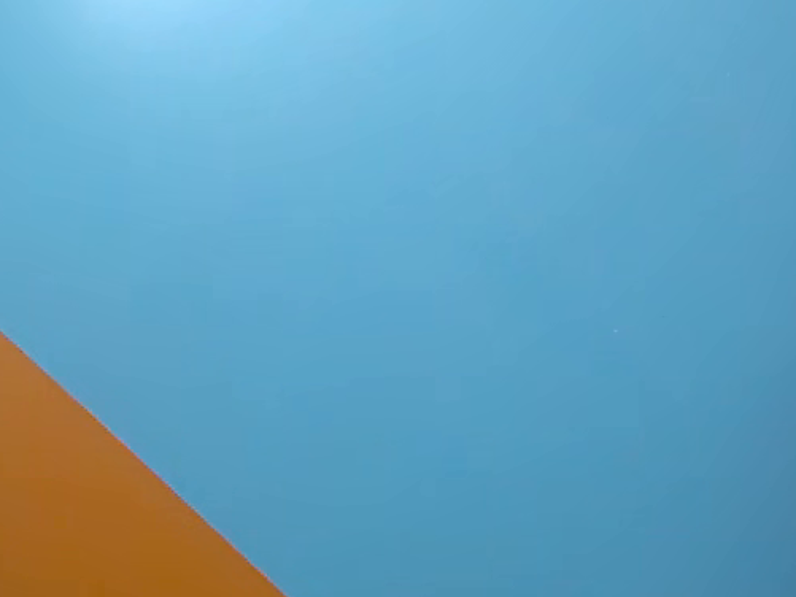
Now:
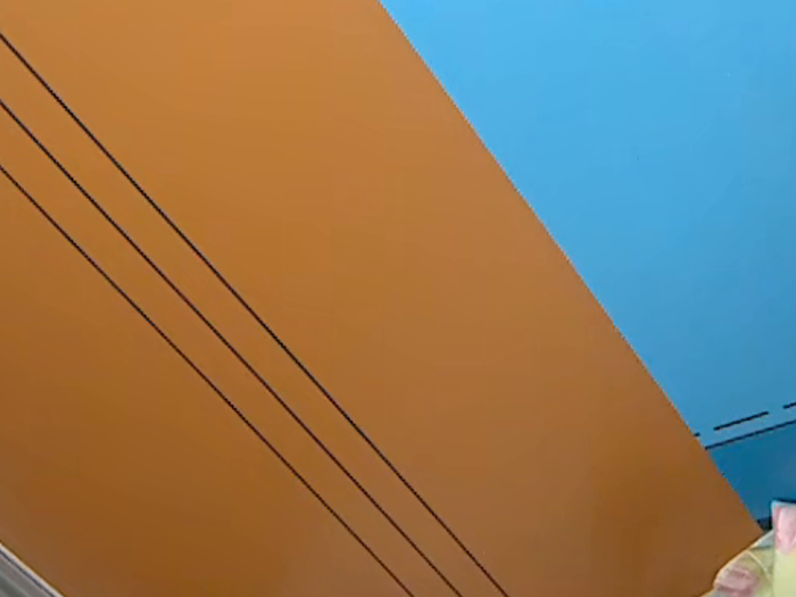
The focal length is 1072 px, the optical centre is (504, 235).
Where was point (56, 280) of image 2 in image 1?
out of view
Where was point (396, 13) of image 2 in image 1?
out of view
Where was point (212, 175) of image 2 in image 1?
out of view
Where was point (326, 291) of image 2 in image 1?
out of view
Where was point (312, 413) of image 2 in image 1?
out of view
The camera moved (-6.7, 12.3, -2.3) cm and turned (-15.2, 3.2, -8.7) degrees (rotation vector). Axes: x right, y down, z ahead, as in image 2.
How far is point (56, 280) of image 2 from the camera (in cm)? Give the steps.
Match in image 1: out of view, so can't triangulate
Estimated depth ≈ 69.5 cm
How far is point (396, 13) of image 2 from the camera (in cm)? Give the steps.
Match in image 1: out of view, so can't triangulate
Estimated depth ≈ 52.5 cm
